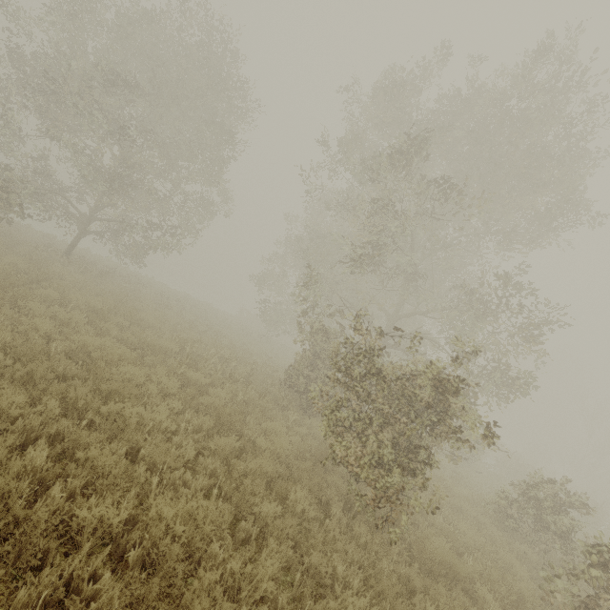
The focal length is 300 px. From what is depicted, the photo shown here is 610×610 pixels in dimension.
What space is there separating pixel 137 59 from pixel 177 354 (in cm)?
1484

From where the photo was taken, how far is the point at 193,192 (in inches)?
726

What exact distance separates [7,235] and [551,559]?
26.1 m

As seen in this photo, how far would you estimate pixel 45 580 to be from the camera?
8.14 ft

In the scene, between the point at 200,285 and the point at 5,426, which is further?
the point at 200,285

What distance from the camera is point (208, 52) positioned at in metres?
15.9

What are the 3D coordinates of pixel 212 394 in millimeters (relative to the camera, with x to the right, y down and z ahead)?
(-2473, 2372, 8117)

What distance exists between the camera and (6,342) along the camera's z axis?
5.78 metres

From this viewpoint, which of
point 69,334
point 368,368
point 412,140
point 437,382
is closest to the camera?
point 437,382

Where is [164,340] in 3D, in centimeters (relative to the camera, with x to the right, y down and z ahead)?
(-468, 119, 1015)

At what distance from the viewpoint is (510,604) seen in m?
5.75

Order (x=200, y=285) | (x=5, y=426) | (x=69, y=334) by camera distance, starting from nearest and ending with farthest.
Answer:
1. (x=5, y=426)
2. (x=69, y=334)
3. (x=200, y=285)

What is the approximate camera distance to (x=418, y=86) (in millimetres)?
14797

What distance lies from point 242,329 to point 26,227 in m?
16.6

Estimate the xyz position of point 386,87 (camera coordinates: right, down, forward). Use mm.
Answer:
(3413, -9121, 12773)

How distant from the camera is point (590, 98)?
12.6m

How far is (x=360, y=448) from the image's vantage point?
18.9ft

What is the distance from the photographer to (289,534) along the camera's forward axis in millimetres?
4426

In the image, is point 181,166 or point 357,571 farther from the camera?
point 181,166

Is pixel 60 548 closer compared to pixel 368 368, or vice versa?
pixel 60 548
